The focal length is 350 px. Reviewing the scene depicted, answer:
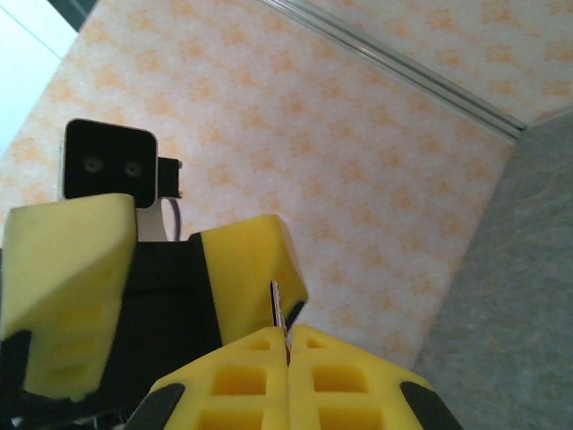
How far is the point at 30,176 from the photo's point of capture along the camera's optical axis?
701 mm

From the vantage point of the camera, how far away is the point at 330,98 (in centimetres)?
76.9

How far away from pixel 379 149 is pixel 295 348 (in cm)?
74.0

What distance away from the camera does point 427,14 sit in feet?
2.069

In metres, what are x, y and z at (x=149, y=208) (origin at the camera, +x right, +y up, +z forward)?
(-0.071, 0.002, 0.177)

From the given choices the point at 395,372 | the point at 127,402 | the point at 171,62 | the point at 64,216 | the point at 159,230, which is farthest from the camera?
the point at 171,62

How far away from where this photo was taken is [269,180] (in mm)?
748

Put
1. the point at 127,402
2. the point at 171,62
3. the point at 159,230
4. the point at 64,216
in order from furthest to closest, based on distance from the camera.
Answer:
the point at 171,62, the point at 159,230, the point at 127,402, the point at 64,216

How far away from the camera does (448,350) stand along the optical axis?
0.617m

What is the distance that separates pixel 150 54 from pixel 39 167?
1.070 feet

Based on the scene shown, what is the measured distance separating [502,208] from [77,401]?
74.2 cm

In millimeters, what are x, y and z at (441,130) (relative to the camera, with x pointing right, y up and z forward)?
(342, 184, 785)

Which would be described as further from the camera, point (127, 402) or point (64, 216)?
point (127, 402)

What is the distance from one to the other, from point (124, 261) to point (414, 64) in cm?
81.6

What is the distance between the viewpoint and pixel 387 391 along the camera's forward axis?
6.1 centimetres

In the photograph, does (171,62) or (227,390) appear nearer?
(227,390)

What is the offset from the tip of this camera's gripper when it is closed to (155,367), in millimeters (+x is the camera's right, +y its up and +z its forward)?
(-54, -27, 45)

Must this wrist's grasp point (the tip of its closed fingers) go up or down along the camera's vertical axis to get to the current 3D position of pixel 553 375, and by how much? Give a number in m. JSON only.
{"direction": "down", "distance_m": 0.161}

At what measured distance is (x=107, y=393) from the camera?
0.407ft

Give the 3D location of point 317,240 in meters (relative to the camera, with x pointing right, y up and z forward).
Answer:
(0.058, -0.061, 0.747)

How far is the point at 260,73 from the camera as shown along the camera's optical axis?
29.96 inches

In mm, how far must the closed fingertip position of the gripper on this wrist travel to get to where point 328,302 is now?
671

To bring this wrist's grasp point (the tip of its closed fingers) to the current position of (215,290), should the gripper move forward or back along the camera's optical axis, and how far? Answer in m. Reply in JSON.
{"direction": "forward", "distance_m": 0.057}

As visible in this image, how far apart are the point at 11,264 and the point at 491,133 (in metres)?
0.904

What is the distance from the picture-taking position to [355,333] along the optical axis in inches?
29.20

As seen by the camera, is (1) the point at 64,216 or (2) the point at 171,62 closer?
(1) the point at 64,216

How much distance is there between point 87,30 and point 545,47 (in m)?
0.874
